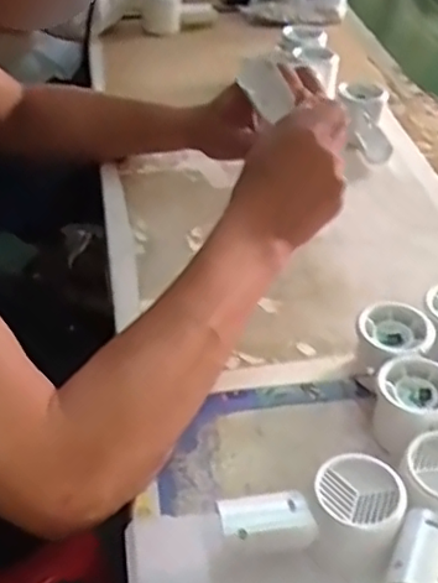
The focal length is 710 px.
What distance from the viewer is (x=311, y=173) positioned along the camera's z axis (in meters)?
0.56

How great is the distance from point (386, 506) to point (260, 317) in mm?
252

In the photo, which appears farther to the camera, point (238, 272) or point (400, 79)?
point (400, 79)

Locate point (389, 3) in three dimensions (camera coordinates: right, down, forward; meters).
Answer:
(0.525, -0.883, 2.247)

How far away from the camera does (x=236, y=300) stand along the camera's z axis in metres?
0.53

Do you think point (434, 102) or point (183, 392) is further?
point (434, 102)

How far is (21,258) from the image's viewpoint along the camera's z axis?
124.6 cm

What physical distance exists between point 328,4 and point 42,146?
2.018 ft

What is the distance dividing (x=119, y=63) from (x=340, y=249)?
49.3cm

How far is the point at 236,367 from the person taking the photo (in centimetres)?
56.3

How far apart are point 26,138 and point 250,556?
0.53 metres

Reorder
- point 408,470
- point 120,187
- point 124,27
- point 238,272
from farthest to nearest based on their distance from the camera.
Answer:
point 124,27
point 120,187
point 238,272
point 408,470

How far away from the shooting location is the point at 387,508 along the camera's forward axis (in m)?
0.41

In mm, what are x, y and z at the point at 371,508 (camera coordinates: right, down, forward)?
(90, 128, 409)

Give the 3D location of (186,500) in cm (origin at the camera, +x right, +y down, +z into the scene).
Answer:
(-2.2, 14.0, 46.7)

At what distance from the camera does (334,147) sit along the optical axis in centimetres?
56.5

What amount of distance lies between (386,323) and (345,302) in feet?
0.29

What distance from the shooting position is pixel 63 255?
5.106 ft

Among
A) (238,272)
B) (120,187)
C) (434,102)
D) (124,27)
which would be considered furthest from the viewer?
(124,27)

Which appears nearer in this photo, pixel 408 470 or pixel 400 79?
pixel 408 470

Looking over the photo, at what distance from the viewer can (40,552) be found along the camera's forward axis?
2.259ft

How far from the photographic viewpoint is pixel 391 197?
2.609ft

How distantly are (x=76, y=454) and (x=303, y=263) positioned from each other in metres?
0.32
